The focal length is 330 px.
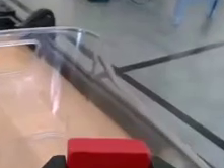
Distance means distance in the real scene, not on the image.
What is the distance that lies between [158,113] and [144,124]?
151.5 cm

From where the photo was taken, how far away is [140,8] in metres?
3.361

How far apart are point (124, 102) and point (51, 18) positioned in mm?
220

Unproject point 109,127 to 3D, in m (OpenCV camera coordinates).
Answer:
(-0.004, 0.047, 0.345)

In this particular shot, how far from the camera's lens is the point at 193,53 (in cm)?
264.3

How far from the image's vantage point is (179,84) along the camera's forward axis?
217.0 centimetres

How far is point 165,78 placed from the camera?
86.74 inches

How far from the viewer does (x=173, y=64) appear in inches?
94.73

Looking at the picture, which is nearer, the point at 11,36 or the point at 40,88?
the point at 11,36

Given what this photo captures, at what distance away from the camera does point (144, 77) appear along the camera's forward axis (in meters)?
2.164

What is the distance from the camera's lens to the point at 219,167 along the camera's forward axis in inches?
61.11

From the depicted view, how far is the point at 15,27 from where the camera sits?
465 millimetres

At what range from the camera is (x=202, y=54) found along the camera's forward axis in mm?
2654

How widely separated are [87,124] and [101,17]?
268.8 centimetres

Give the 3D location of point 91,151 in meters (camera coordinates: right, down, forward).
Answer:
(-0.006, 0.019, 0.090)

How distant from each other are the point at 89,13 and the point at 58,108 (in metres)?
2.736

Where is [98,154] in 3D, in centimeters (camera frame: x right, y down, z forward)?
(-0.4, 2.0, 9.0)

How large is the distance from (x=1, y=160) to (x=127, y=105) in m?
0.145

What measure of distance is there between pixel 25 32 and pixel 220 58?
2.556 meters
